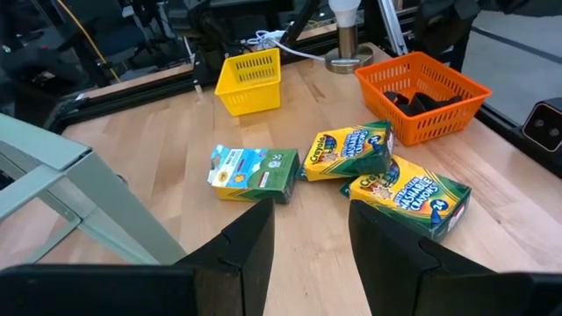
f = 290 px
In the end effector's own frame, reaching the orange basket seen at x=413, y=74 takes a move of 0.200 metres right, 0.030 metres up and 0.385 metres forward.
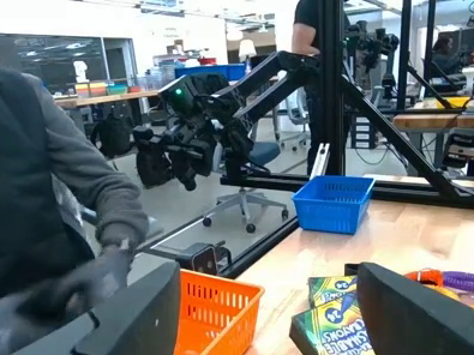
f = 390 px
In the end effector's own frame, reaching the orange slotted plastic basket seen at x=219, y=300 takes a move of 0.030 metres left, 0.167 metres down and 0.245 metres forward.
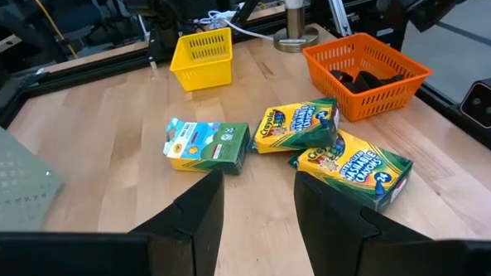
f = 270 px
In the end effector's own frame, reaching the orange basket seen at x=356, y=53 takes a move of 0.203 metres right, 0.029 metres up and 0.385 metres forward.
